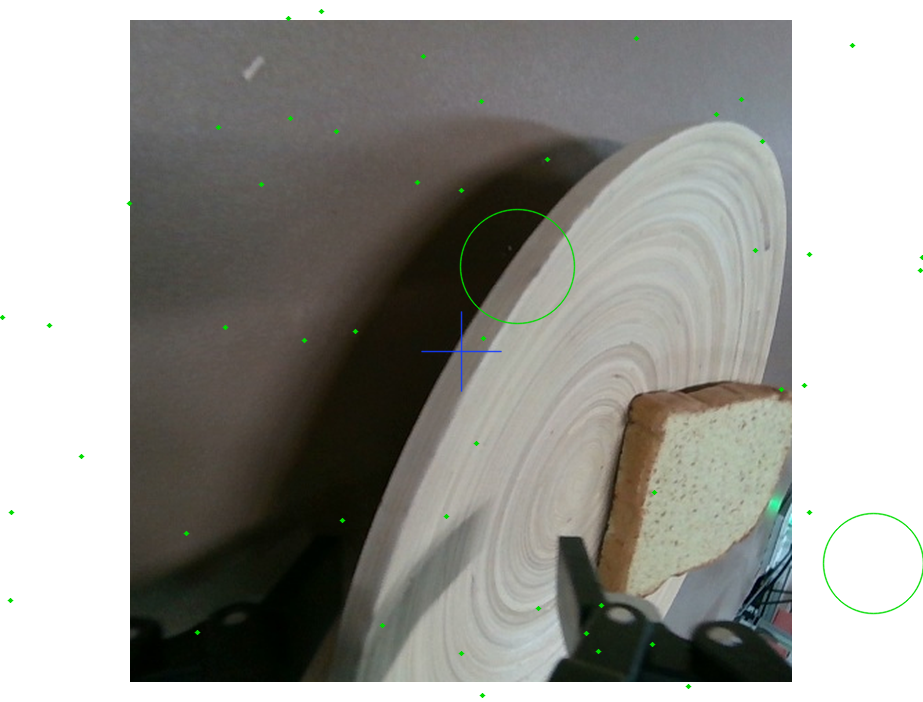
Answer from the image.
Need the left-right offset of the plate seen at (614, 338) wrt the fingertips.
right 2.5 in

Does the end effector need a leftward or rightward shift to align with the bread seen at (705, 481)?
right

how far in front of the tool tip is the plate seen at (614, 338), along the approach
2.1 in

